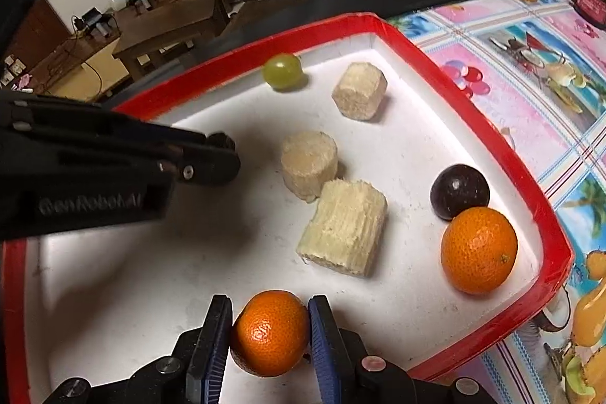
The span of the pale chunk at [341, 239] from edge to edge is 1 in.
